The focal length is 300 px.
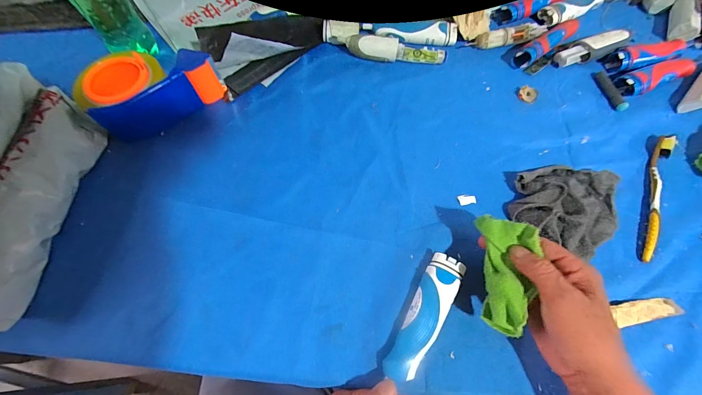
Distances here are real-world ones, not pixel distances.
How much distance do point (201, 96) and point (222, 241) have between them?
7.91 inches

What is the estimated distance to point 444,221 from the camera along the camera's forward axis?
35.0cm

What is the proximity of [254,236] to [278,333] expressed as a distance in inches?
4.30

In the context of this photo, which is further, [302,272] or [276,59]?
[276,59]

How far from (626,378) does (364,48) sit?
17.67 inches

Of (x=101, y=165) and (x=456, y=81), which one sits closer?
(x=101, y=165)

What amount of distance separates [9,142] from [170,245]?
19.3cm

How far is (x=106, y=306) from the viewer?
31.3 centimetres

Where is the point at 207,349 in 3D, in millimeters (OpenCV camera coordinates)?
(-141, 150, 293)

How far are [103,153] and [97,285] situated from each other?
0.164 m

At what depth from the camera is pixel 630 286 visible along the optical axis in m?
0.317

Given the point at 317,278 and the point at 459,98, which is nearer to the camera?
the point at 317,278

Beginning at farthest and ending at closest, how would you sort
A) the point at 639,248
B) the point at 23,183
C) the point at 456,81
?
the point at 456,81, the point at 639,248, the point at 23,183

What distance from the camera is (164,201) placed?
359 millimetres

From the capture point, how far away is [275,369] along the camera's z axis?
289mm

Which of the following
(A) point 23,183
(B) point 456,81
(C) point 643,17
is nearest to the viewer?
(A) point 23,183

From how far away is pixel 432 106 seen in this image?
0.419 metres

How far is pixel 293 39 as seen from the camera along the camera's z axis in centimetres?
44.2

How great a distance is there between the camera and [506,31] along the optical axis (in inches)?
17.64

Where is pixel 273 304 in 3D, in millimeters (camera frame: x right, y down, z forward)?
(-82, 113, 316)

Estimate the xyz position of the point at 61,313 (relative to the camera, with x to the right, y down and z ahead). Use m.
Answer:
(-0.301, 0.121, 0.310)

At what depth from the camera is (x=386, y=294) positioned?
31.3cm

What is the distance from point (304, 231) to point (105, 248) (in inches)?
8.84
